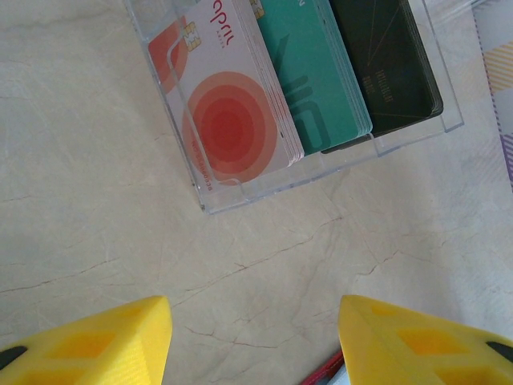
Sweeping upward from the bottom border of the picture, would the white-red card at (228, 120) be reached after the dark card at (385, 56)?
No.
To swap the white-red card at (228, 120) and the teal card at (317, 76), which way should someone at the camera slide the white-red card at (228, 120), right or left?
Right.
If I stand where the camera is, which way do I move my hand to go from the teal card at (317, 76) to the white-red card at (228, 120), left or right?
Left.
